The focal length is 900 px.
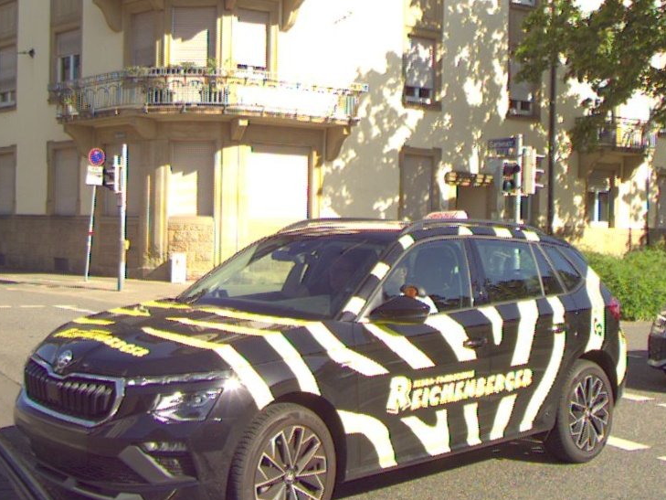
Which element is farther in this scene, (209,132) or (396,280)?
(209,132)

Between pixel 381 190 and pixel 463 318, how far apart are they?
69.9 feet

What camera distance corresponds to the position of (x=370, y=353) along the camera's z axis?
459 centimetres

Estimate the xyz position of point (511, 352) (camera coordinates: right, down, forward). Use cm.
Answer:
(104, 58, 550)

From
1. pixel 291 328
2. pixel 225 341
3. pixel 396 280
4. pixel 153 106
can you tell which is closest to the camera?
pixel 225 341

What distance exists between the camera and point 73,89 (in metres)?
24.8

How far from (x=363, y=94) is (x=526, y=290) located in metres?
20.5

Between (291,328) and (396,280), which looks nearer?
(291,328)

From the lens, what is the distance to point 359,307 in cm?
464

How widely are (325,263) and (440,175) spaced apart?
873 inches

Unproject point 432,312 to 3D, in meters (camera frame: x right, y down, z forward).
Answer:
(0.53, 0.33, 5.03)

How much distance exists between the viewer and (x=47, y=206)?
2662cm

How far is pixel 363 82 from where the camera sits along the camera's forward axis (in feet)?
84.5

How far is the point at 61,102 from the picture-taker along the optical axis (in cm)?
2439

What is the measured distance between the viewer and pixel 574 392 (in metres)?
6.04

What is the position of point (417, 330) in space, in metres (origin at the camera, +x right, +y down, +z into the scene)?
(0.46, 0.42, 5.05)

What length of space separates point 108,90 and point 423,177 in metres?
9.70

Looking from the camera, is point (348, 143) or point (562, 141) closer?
point (348, 143)

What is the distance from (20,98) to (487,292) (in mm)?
24888

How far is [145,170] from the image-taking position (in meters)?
23.4

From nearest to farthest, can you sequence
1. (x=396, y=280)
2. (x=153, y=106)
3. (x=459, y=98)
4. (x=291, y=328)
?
(x=291, y=328)
(x=396, y=280)
(x=153, y=106)
(x=459, y=98)

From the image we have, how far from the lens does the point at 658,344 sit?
943 centimetres

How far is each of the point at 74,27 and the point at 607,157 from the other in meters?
18.5
